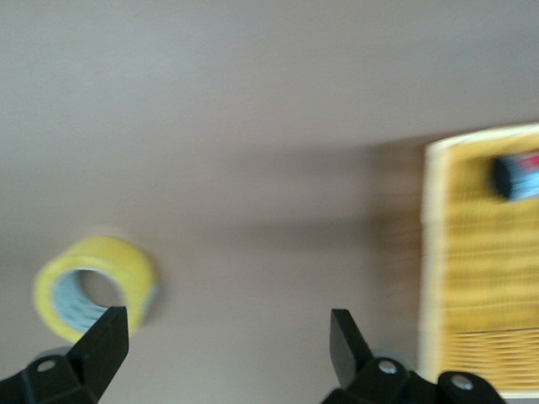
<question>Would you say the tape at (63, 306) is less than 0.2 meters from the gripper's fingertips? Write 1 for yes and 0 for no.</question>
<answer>0</answer>
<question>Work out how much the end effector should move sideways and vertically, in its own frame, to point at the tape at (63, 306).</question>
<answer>left 0.189 meters, then down 0.084 meters</answer>
